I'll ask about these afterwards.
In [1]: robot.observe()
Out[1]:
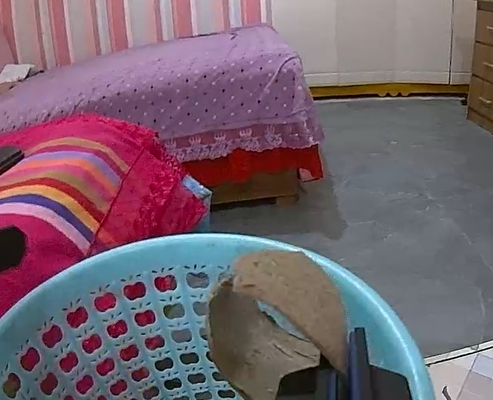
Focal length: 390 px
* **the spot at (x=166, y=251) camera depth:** 25.5 centimeters
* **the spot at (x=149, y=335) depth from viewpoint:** 27.0 centimeters
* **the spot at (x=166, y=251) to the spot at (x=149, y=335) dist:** 6.7 centimeters
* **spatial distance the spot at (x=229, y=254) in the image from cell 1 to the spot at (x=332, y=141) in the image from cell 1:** 161.4 centimeters
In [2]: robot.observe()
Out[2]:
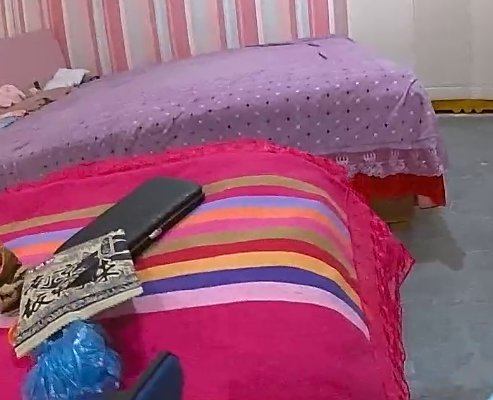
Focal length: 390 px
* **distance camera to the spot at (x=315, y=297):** 25.4 centimeters
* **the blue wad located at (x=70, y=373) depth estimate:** 17.0 centimeters
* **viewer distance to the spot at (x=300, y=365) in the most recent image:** 20.0 centimeters
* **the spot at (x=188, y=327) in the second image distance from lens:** 23.7 centimeters
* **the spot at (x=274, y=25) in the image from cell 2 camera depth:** 269.1 centimeters
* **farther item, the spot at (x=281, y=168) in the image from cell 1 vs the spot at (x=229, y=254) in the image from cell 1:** the spot at (x=281, y=168) in the image from cell 1
